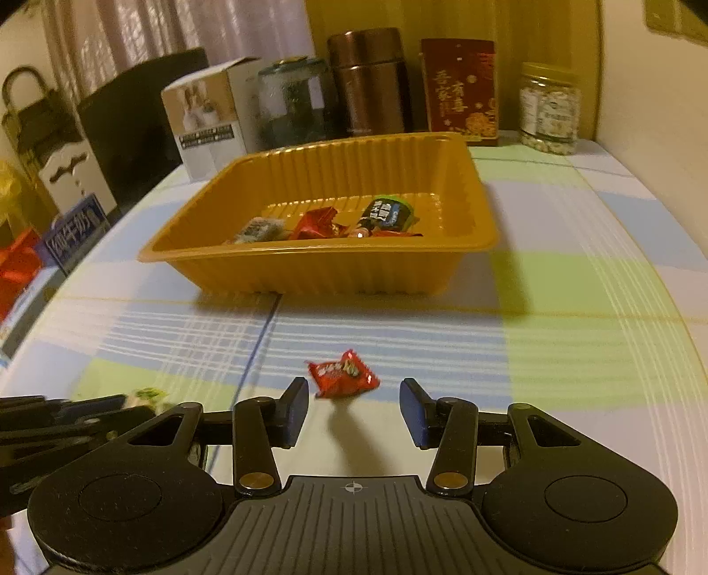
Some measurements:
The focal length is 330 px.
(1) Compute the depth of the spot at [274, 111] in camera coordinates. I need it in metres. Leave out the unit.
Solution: 0.423
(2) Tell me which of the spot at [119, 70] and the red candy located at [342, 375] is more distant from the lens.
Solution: spot at [119, 70]
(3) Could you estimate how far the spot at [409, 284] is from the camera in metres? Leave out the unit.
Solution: 0.227
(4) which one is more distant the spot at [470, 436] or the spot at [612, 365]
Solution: spot at [612, 365]
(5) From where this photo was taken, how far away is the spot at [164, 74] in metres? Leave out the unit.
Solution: 0.561
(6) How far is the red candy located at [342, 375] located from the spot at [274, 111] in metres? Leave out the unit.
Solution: 0.421
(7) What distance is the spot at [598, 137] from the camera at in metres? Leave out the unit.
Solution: 0.429
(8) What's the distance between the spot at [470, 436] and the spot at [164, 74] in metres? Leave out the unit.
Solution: 0.918
